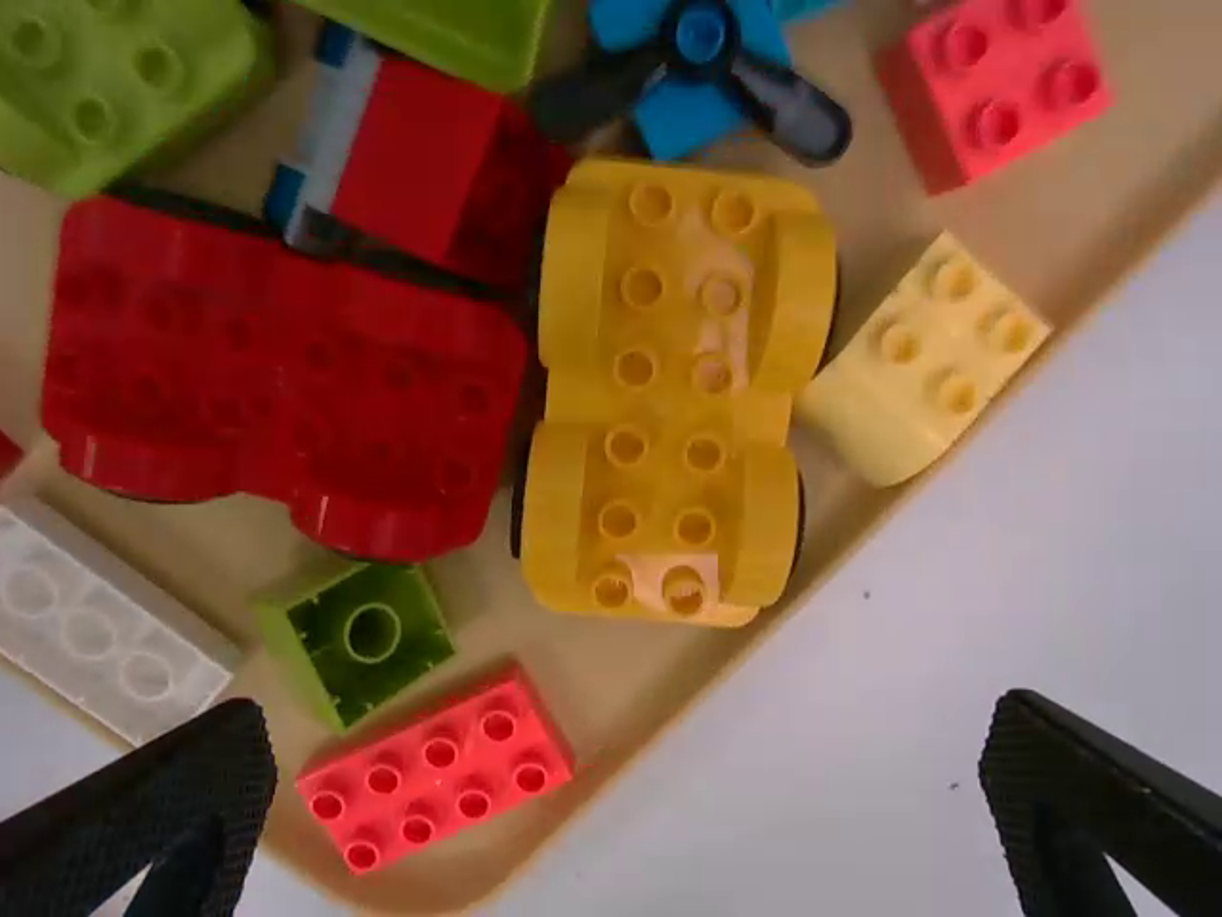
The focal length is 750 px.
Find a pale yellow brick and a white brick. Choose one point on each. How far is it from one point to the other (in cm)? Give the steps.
Pale yellow brick: pixel (934, 365), depth ≈ 15.3 cm
White brick: pixel (105, 619), depth ≈ 17.3 cm
Gap across the image ≈ 19.4 cm
Depth gap = 17.3 - 15.3 = 2.0 cm
Total distance = sqrt(gap across the image^2 + depth gap^2) = sqrt(19.4^2 + 2.0^2) = 19.5 cm
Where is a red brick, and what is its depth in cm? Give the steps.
Position in the image: (436, 770)
Opposite edges: (326, 828), (549, 718)
Size in the image = sqrt((549 - 326)^2 + (828 - 718)^2) = 249 px
Physical size ≈ 6.4 cm
Depth = focal length * physical size / size in the image = 750 * 6.4 / 249 = 19.3 cm
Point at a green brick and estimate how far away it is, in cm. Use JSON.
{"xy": [358, 640], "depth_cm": 17.1}
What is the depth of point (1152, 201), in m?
0.166
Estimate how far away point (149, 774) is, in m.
0.072
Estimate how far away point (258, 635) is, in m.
0.189
